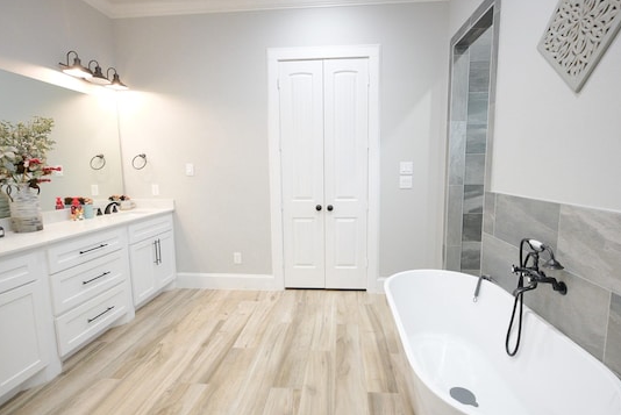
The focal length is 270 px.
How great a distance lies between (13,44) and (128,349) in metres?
2.41

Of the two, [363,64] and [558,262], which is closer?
[558,262]

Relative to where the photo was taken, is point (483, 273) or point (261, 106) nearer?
point (483, 273)

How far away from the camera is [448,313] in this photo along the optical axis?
1883 millimetres

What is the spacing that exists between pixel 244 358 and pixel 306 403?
1.94 ft

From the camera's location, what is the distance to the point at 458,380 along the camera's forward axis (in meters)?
1.52

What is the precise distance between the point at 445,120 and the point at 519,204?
1290 millimetres

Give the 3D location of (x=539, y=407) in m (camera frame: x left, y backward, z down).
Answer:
(-1.02, -1.20, 0.89)

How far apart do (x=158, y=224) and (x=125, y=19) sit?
2.16 metres

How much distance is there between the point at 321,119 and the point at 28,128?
2.30 m

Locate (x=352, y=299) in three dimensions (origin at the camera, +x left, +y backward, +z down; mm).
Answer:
(-436, -2753, 919)

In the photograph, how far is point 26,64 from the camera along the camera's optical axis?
217 cm

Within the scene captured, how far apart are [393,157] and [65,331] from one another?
9.44 feet

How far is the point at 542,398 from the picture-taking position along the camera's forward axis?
119cm

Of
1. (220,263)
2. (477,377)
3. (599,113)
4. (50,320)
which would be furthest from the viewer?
(220,263)

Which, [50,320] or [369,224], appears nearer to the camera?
[50,320]

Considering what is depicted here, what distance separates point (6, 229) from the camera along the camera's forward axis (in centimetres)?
202

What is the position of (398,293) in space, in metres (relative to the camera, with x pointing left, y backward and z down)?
(-0.59, -1.82, 0.57)

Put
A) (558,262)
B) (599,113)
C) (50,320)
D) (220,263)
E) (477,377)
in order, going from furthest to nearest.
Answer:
(220,263) > (50,320) > (477,377) > (558,262) > (599,113)

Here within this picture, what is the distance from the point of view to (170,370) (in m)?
1.87

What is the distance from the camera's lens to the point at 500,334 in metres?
1.52

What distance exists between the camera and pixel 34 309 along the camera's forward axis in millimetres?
1697

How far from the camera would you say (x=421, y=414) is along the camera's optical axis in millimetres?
1136
